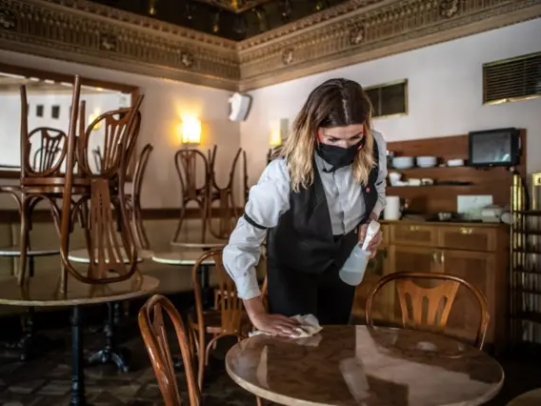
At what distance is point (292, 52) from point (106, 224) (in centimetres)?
436

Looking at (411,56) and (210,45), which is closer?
(411,56)

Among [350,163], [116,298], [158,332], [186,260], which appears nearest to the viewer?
[158,332]

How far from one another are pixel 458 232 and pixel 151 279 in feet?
8.27

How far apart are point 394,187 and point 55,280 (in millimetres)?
3377

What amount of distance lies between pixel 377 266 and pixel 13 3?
14.4 ft

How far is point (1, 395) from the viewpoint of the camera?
9.67ft

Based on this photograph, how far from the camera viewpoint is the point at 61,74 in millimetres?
5165

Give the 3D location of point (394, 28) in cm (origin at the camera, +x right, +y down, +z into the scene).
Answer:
(128, -180, 512)

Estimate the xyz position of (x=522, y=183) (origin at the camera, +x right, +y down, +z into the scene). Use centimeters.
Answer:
(207, -16, 412)

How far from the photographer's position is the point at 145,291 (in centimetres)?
246

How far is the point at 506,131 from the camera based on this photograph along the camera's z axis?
4.17m

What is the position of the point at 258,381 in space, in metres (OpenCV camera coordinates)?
(-0.03, 0.42, 1.16)

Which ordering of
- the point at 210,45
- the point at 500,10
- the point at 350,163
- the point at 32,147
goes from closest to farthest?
the point at 350,163 → the point at 500,10 → the point at 32,147 → the point at 210,45

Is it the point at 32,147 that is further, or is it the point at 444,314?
the point at 32,147

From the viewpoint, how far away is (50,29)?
16.7 ft

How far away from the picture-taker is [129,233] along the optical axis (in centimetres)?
267

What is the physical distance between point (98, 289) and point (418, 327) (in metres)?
1.53

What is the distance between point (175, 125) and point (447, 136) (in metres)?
3.26

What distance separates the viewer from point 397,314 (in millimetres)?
4424

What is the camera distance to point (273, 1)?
6.17m

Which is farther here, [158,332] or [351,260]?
[351,260]

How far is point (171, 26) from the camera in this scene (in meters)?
6.00
